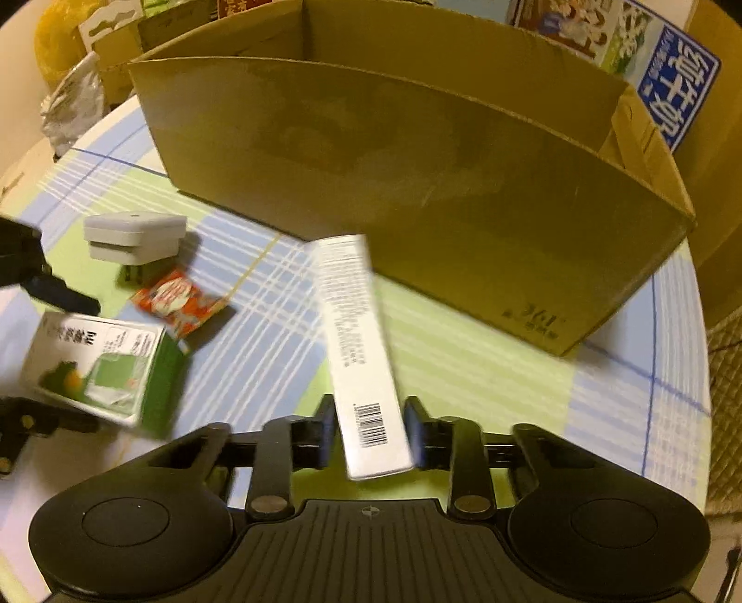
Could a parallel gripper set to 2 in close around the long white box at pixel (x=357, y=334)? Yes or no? yes
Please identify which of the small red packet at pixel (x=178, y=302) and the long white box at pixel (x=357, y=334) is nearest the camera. the long white box
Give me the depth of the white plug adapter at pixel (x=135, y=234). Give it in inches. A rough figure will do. ~7 in
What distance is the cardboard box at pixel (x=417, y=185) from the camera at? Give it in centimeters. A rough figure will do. ~14 cm
